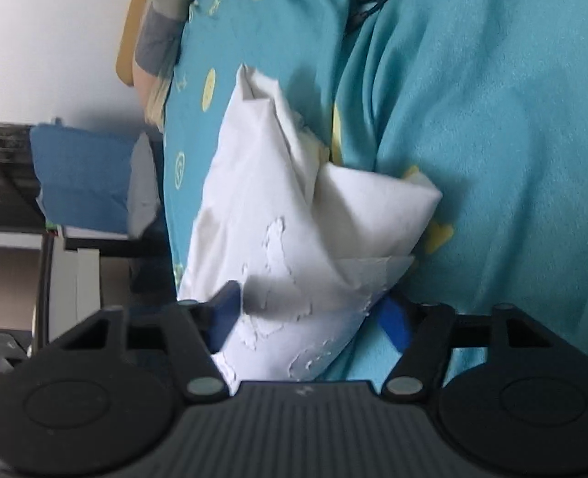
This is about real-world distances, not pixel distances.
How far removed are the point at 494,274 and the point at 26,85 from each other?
1607mm

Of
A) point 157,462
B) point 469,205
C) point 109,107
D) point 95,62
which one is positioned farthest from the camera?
point 109,107

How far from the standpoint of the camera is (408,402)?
0.185 feet

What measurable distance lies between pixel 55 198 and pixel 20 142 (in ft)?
1.207

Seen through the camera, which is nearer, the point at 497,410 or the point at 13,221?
the point at 497,410

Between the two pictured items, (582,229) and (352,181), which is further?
(352,181)

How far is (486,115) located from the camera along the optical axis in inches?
5.09

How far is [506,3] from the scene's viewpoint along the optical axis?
110mm

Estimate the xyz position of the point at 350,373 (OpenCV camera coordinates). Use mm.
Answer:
(29, 72, 170)

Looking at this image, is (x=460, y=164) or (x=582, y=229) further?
(x=460, y=164)

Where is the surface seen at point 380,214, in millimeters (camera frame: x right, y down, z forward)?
(35, -10, 134)

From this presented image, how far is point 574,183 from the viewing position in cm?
9.7

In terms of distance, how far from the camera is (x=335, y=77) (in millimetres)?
203

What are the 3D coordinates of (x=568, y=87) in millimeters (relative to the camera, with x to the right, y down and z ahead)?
(112, -59, 95)

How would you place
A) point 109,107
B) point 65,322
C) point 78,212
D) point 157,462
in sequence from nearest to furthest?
point 157,462
point 65,322
point 109,107
point 78,212

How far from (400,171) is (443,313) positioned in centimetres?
9.7

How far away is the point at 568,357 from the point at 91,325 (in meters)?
0.118

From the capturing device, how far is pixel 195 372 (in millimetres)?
65

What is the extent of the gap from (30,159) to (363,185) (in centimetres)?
193.9

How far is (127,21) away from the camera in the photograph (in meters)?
0.903

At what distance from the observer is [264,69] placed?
316 mm

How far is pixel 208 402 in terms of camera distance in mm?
58
